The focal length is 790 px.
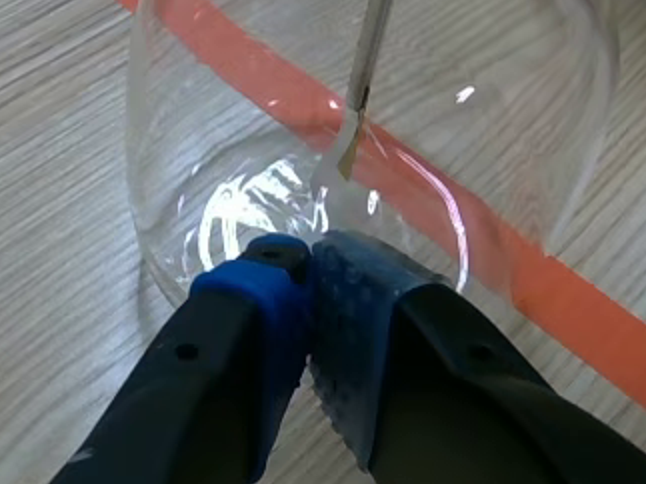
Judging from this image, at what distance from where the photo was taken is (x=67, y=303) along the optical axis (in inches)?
7.11

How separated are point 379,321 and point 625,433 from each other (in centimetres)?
10.1

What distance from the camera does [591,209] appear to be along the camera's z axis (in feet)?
0.710

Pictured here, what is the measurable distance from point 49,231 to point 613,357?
0.139 meters

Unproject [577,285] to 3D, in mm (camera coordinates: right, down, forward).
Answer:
(62, 11, 201)

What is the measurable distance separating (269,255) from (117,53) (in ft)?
0.440

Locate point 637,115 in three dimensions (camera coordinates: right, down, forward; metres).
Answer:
(0.091, -0.037, 0.239)

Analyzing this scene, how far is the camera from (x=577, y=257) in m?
0.206

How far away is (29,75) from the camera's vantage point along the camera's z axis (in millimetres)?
220

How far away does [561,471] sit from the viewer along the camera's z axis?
0.239 ft

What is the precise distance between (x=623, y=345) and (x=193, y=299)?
12.6 centimetres

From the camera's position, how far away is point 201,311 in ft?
0.330

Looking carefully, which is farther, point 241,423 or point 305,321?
point 305,321

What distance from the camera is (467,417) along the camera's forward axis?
8.7 centimetres

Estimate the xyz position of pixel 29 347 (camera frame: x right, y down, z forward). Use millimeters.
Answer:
(-67, 24, 173)

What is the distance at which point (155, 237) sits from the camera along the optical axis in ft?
0.616

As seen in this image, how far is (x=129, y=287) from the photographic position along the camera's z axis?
7.28 inches

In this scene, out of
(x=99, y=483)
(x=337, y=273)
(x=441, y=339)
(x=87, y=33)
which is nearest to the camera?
(x=99, y=483)

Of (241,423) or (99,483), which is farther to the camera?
(241,423)

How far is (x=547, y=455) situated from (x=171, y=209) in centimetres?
12.9

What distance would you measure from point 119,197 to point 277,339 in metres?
0.104

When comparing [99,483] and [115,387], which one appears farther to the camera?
[115,387]

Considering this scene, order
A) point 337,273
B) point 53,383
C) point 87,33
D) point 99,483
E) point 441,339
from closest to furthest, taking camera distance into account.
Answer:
point 99,483 < point 441,339 < point 337,273 < point 53,383 < point 87,33
